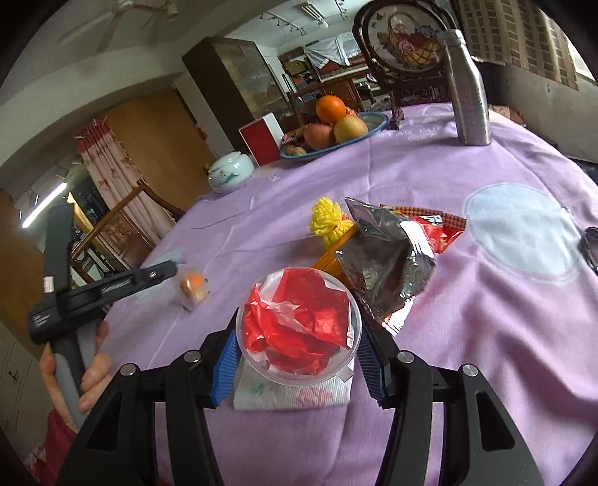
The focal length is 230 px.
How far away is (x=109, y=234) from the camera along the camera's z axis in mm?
759

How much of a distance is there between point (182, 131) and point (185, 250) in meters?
2.393

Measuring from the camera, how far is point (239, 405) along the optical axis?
143 mm

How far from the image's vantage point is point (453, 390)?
0.058 meters

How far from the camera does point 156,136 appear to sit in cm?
174.9

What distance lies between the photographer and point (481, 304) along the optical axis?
126mm

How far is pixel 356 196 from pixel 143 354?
369 mm

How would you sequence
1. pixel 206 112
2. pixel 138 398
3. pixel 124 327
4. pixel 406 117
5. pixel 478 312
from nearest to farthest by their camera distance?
pixel 138 398
pixel 478 312
pixel 124 327
pixel 406 117
pixel 206 112

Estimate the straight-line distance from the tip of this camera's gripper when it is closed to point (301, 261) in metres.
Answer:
0.126

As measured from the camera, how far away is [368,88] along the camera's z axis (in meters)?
3.219

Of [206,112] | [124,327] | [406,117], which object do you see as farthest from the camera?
[206,112]

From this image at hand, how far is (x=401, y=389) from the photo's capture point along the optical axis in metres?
0.062

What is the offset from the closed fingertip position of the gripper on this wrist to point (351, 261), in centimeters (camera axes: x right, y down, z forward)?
(3.3, -3.2, 2.5)

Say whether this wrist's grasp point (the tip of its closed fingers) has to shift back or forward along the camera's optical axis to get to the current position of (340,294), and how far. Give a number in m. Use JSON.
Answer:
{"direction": "back", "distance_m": 0.021}

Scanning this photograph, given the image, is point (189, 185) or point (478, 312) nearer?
point (478, 312)

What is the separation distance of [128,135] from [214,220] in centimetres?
199.0

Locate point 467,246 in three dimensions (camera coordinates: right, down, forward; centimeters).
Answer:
(14.8, -0.8, 16.7)

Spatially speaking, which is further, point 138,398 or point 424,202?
point 424,202

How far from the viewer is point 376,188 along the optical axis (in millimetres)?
297

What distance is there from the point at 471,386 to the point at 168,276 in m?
0.262

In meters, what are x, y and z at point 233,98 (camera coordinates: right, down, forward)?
(-0.716, -1.670, 1.969)

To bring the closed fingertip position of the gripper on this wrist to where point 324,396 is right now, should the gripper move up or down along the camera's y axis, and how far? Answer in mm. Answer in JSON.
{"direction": "down", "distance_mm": 57}

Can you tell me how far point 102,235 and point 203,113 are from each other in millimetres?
2109

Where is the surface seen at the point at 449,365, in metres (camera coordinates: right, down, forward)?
(0.094, 0.070, 0.111)

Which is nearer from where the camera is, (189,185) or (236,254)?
(236,254)

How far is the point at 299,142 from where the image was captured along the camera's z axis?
55.6 cm

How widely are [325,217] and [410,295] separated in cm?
12.5
